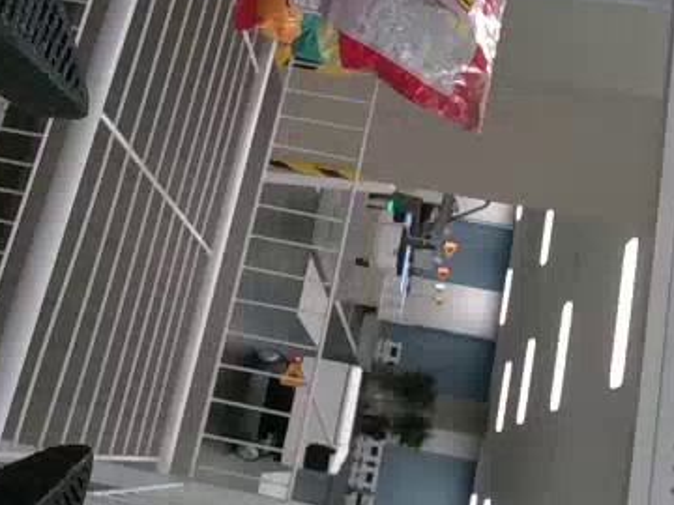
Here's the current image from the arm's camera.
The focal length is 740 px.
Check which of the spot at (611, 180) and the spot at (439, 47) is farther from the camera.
spot at (611, 180)
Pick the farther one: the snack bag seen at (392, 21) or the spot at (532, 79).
spot at (532, 79)
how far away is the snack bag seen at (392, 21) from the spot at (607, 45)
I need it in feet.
4.4
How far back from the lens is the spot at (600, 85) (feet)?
5.6
